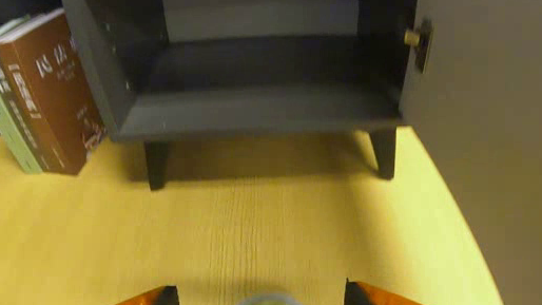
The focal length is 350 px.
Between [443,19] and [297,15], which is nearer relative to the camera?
[443,19]

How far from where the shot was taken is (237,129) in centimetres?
39.7

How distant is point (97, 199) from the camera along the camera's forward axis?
0.466 m

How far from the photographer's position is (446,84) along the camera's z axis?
0.277 m

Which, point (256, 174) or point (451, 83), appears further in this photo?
point (256, 174)

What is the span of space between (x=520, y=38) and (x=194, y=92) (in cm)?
39.6

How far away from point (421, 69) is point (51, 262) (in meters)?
0.519

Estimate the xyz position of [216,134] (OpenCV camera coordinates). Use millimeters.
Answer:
(-63, -24, 400)

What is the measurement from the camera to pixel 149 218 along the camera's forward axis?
1.432ft

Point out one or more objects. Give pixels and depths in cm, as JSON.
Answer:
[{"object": "small dark grey cabinet", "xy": [252, 107], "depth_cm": 42.7}, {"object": "wooden table", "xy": [230, 217], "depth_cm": 43.4}, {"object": "brass catch", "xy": [418, 38], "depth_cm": 31.1}]

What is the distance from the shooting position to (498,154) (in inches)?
8.50

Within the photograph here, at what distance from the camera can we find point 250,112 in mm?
417

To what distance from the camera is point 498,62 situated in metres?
0.200

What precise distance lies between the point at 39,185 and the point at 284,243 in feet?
1.386

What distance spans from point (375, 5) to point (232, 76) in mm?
245

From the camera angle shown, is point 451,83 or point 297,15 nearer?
point 451,83

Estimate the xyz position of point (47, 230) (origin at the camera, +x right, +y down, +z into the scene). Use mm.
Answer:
(-322, 132, 415)

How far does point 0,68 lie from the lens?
361mm
